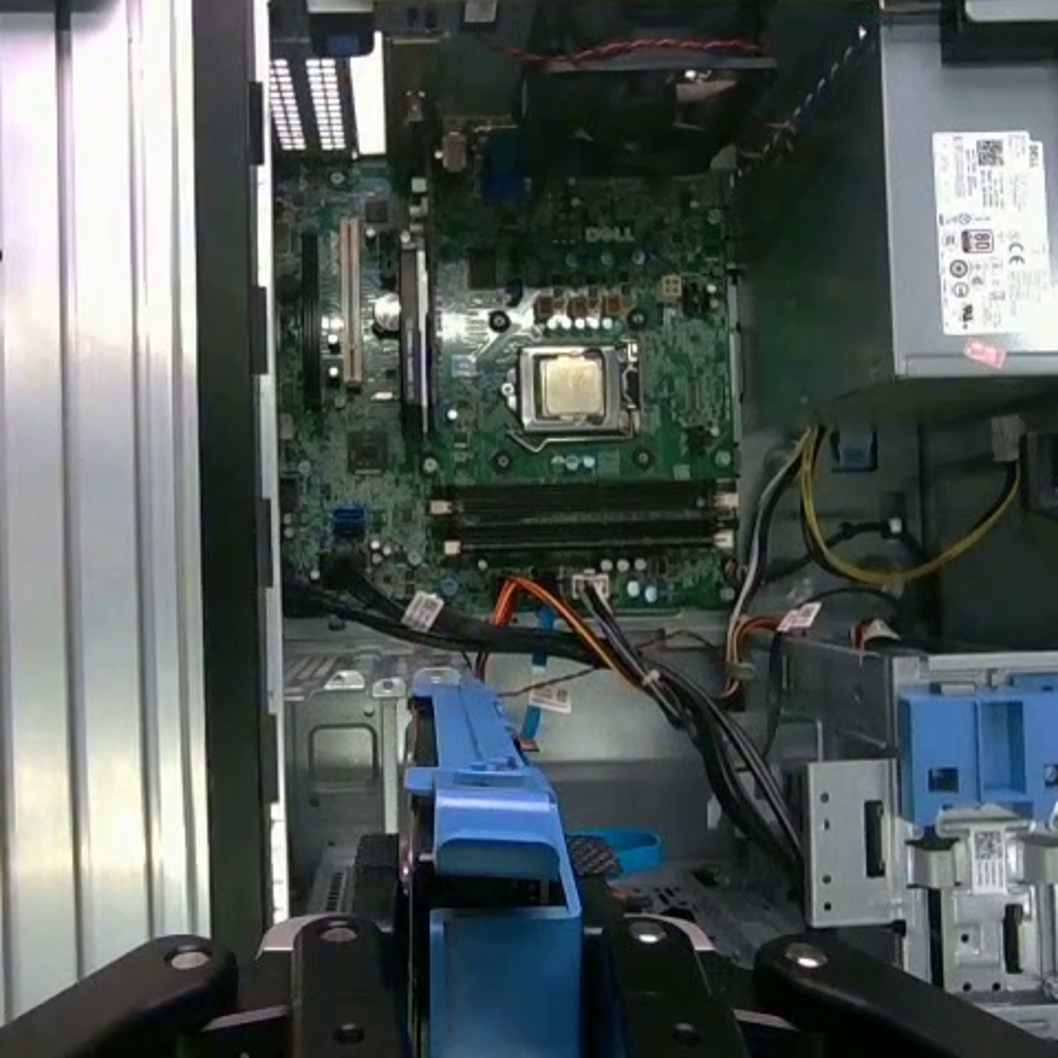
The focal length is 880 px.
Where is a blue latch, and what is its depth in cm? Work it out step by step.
Location: (1034, 743)
Endpoints: (1013, 683), (1018, 815)
Apparent size = sqrt((1018 - 1013)**2 + (815 - 683)**2) = 132 px
Real size ~ 4.9 cm
Depth = focal length * real size / apparent size = 880 * 4.9 / 132 = 32.7 cm
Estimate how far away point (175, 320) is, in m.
0.485
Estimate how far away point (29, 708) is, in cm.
47.6
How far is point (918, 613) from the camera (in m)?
0.456
